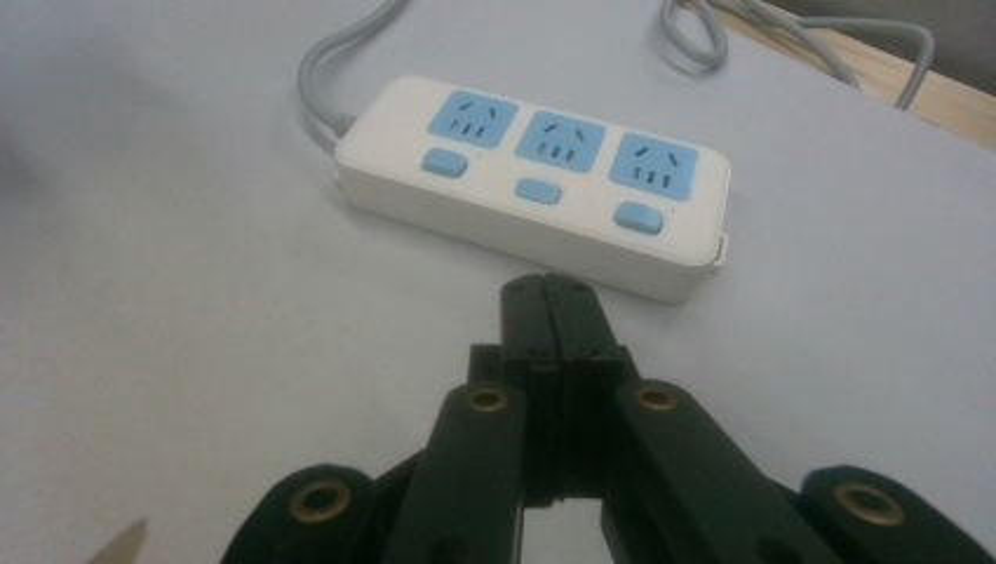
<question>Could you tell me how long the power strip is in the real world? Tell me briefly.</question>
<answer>close to 16.6 cm</answer>
